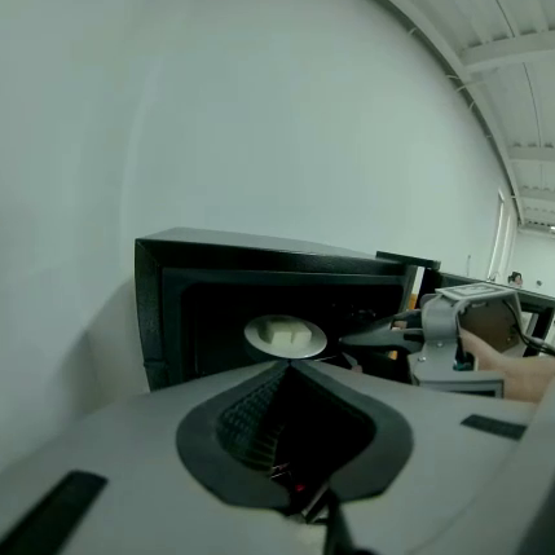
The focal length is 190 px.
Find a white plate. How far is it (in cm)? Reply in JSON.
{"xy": [259, 337], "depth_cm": 32.9}
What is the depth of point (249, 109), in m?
0.541
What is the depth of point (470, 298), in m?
0.141
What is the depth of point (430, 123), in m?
0.941
